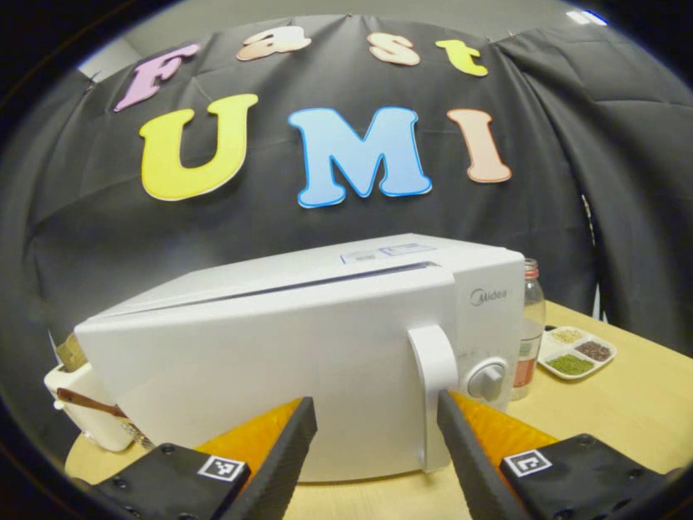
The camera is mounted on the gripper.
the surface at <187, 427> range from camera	16.0 cm
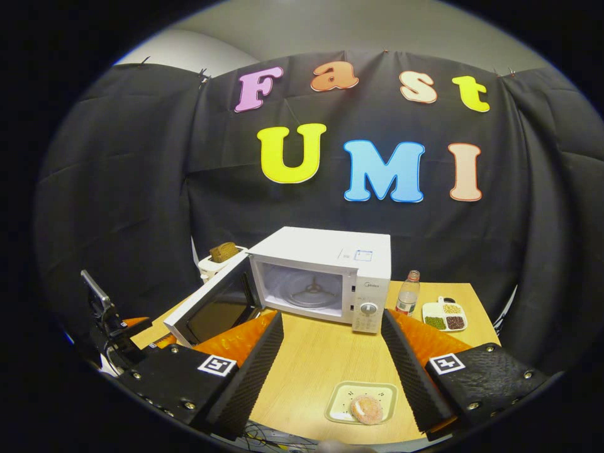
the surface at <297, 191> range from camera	91.8 cm
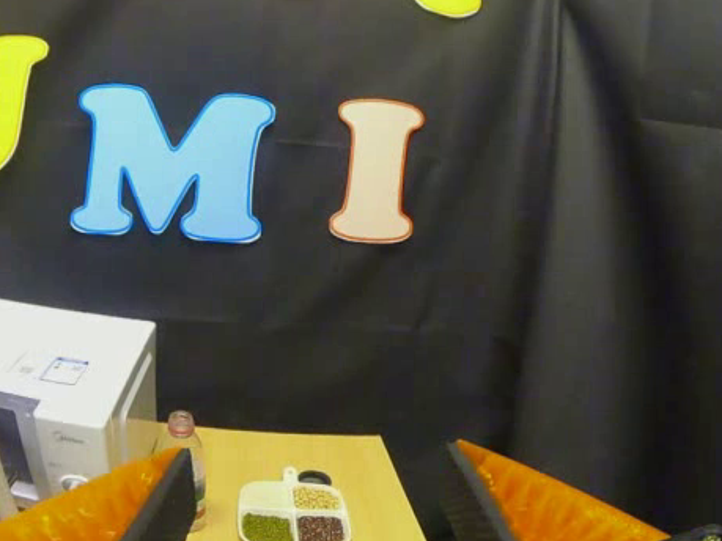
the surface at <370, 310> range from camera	99.2 cm
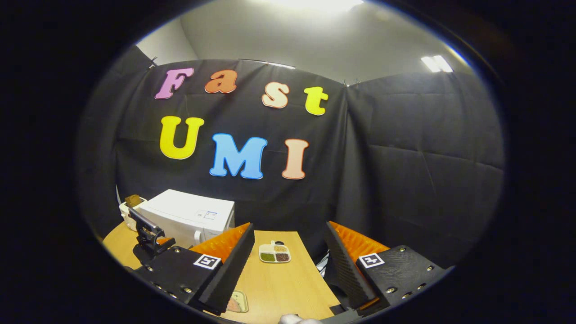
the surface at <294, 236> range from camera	81.0 cm
